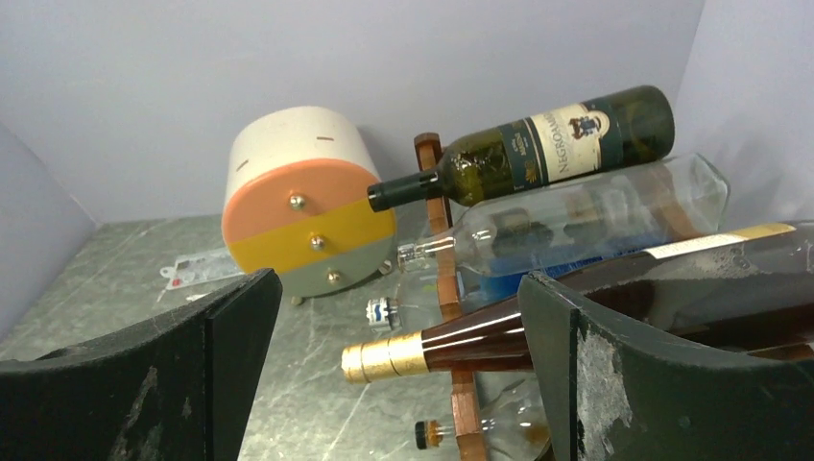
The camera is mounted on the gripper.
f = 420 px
- L/R offset to the gold-capped wine bottle at [461, 344]: 1.5 in to the right
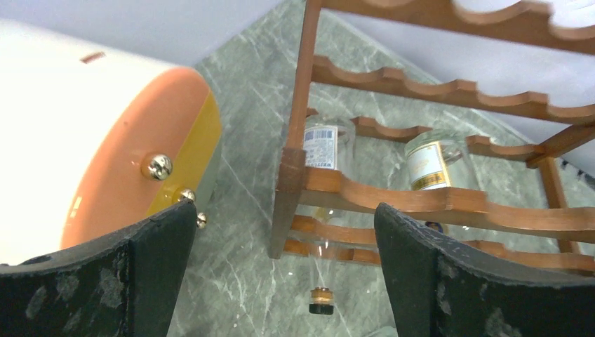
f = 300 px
- L/R offset to the wine rack at [421, 201]: 3.4 in to the right
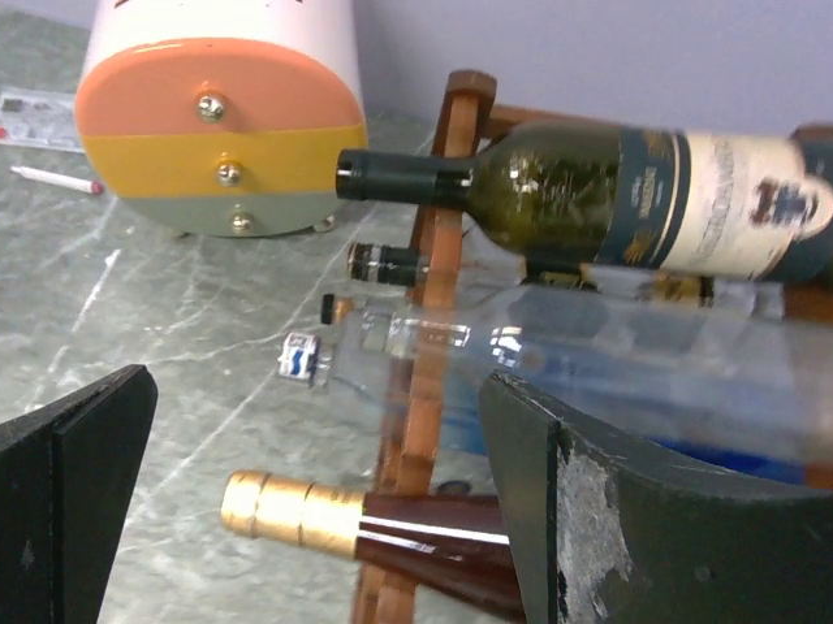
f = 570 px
- L/R offset to the gold-capped bottle at [296, 510]: 0.5 in to the left
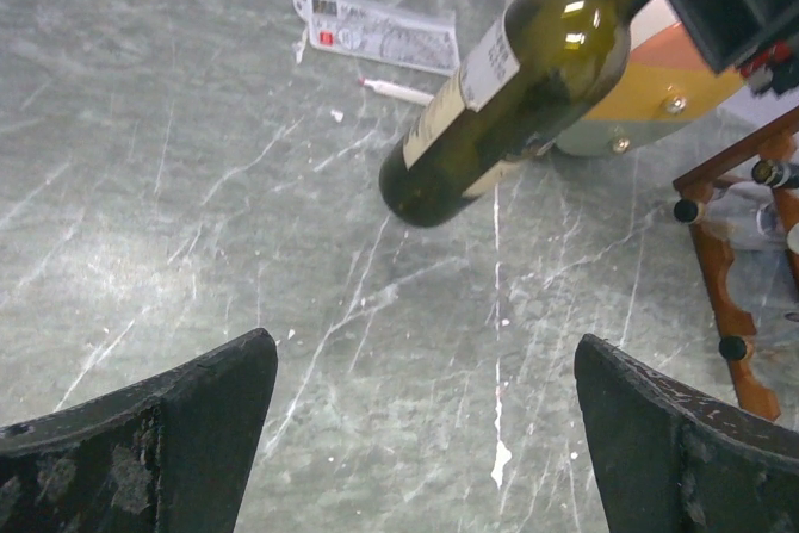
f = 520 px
- L/R offset to the small white stick at [400, 93]: 1.8 in to the left
